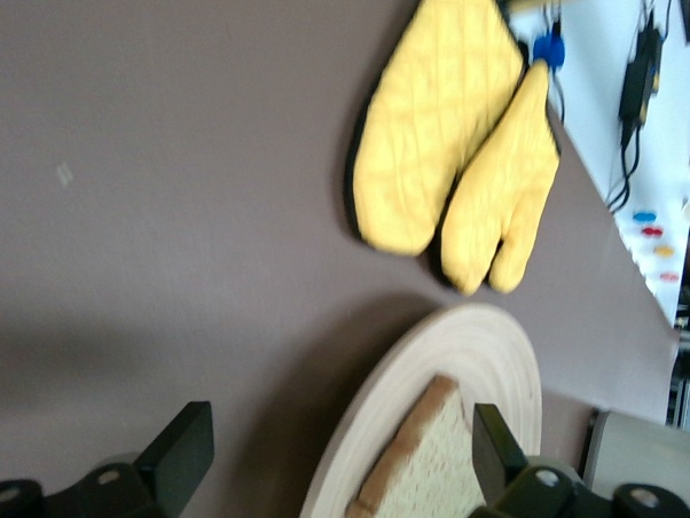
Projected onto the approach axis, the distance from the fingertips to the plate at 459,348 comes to 16.5cm.
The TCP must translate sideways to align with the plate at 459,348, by 7.6cm to the right.
